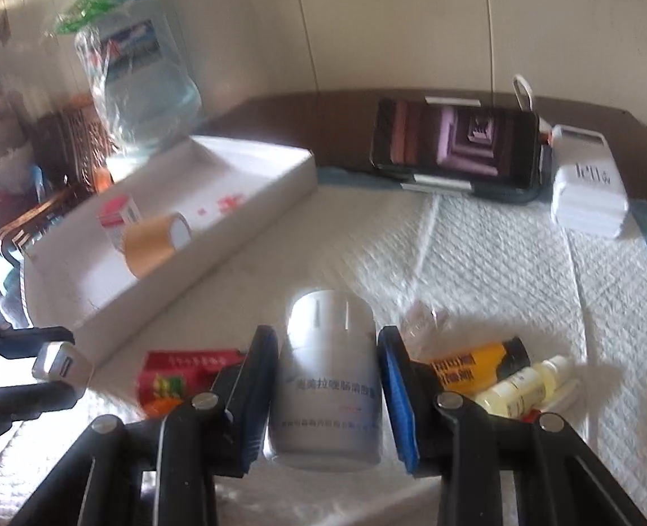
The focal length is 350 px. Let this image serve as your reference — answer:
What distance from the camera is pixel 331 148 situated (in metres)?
0.422

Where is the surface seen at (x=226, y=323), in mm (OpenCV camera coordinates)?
(-68, 43, 236)

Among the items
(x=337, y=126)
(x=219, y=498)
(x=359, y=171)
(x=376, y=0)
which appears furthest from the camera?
(x=376, y=0)

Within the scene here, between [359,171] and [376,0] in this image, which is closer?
[359,171]

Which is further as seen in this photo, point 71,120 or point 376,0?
point 71,120

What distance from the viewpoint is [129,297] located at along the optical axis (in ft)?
0.733

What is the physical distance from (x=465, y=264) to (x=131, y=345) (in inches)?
10.16

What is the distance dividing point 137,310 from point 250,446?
0.200 metres

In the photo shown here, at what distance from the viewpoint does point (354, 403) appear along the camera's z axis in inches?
3.67

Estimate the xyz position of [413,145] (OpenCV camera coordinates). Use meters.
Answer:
(0.085, -0.110, 0.307)

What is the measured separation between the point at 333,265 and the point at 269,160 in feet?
0.587

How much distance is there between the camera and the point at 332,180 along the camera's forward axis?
36.1cm

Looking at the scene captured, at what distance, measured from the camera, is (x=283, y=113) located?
1.933ft

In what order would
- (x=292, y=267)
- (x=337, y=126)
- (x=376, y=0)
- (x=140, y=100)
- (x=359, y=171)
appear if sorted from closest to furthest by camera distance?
(x=292, y=267) → (x=359, y=171) → (x=337, y=126) → (x=376, y=0) → (x=140, y=100)

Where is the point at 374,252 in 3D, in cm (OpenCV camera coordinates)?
(3.9, -0.8, 26.2)

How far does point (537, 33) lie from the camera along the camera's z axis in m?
0.441

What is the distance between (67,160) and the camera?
1.275 metres

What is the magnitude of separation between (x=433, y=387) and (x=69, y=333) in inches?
7.66

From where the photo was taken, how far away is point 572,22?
1.274 feet

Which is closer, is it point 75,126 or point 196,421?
point 196,421

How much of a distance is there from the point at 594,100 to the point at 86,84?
66.26 inches

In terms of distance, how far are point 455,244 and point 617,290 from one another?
135mm

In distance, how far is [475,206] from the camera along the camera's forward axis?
0.284 m
